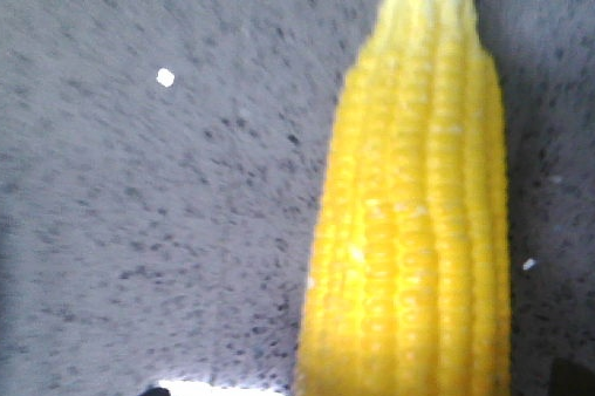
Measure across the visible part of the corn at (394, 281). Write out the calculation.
Actual span ≈ 4.6 cm
Edges: (308, 281), (510, 281)
Apparent span = 510 - 308 = 202 px
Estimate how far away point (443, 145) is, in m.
0.124
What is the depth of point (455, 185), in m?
0.123
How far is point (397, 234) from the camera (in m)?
0.121
